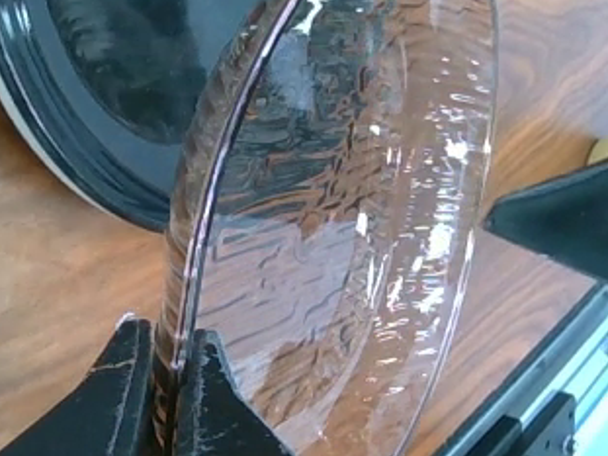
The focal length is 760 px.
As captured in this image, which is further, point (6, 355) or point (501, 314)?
point (501, 314)

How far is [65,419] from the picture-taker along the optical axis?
0.311 ft

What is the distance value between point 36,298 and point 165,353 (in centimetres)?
8.1

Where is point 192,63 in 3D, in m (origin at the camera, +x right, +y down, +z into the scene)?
(-0.029, -0.043, 0.198)

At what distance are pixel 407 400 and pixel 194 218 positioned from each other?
4.70 inches

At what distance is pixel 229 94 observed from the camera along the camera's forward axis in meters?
0.118

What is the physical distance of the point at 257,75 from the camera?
11.8 centimetres

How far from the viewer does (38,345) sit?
191 mm

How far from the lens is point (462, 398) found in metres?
0.421

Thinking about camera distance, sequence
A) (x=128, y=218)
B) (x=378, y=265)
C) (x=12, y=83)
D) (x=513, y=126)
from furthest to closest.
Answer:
(x=513, y=126), (x=378, y=265), (x=128, y=218), (x=12, y=83)

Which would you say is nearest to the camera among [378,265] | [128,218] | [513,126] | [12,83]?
[12,83]

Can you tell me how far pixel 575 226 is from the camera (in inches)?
10.78

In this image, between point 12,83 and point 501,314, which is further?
point 501,314

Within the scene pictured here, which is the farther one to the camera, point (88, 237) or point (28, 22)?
point (88, 237)

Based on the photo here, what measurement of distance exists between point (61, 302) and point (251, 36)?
0.103 metres

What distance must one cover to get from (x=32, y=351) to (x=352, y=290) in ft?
0.276

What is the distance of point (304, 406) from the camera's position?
7.33 inches

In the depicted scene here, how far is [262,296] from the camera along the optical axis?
0.172m

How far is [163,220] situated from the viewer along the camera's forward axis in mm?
189

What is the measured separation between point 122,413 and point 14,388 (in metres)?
0.104

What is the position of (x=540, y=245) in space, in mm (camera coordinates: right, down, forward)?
(81, 6, 275)

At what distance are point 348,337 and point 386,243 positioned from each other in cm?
2.7

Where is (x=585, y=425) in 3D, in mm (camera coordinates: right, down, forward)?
(210, 148, 600)
